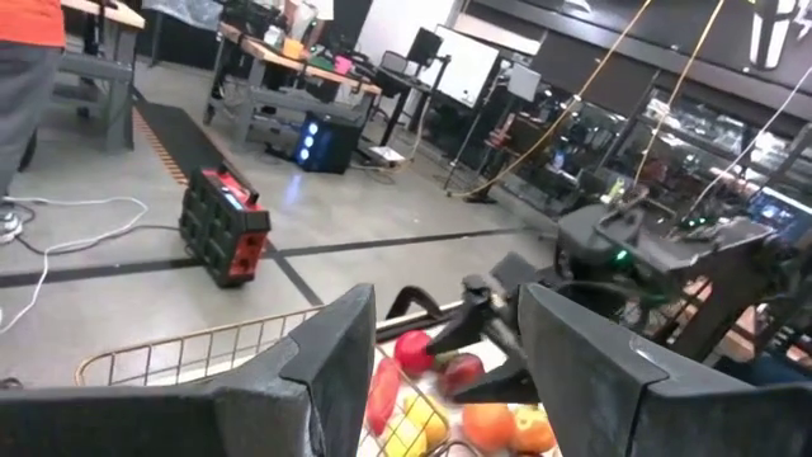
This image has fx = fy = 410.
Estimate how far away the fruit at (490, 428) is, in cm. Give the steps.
Physical size ≈ 7.3 cm
Edge pixels: (463, 428), (514, 428)
Apparent size = 514 - 463 = 51 px
Depth = focal length * physical size / apparent size = 410 * 7.3 / 51 = 58.7 cm
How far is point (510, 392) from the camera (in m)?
0.375
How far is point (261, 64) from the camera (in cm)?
315.1
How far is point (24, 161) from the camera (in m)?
2.130
